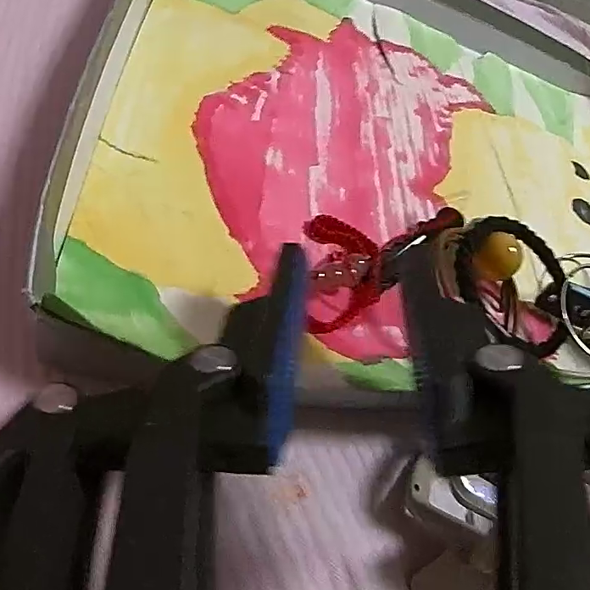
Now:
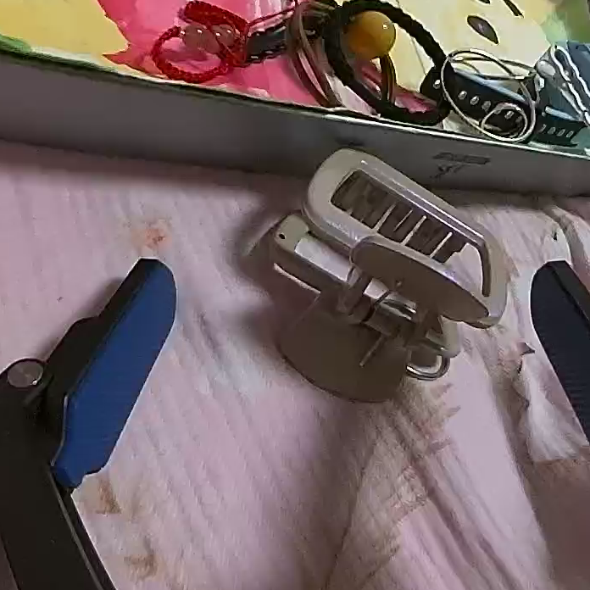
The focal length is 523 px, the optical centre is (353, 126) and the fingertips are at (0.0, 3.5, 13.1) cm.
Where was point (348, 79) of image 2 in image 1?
[476, 304]
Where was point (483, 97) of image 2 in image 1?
out of view
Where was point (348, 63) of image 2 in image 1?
[476, 286]
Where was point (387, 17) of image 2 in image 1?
[515, 236]
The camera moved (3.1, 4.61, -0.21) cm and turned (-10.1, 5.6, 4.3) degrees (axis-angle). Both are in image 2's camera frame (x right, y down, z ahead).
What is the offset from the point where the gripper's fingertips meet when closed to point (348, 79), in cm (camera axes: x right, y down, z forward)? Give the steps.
In image 1: (476, 304)
Lens distortion: too large to triangulate
Depth ≈ 17.8 cm
Right of the camera = (x − centre x) × depth ÷ focal length = (348 − 353) × 17.8 ÷ 523 = -0.2 cm
Down from the camera = (y − centre y) × depth ÷ focal length = (79 − 126) × 17.8 ÷ 523 = -1.6 cm
Offset = (right, down, depth) − fingertips = (-0.2, -1.6, 17.8) − (0.0, 3.5, 13.1) = (-0.2, -5.1, 4.7) cm
Is that point where the fingertips would close? no
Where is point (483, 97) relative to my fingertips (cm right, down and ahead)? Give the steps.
In image 1: out of view, so can't triangulate
Depth ≈ 21.1 cm
Right of the camera ≈ 5.4 cm
Down from the camera ≈ -1.2 cm
Offset = (right, down, depth) − fingertips = (5.4, -1.2, 21.1) − (0.0, 3.5, 13.1) = (5.4, -4.7, 8.0) cm
Is that point where the fingertips would close? no
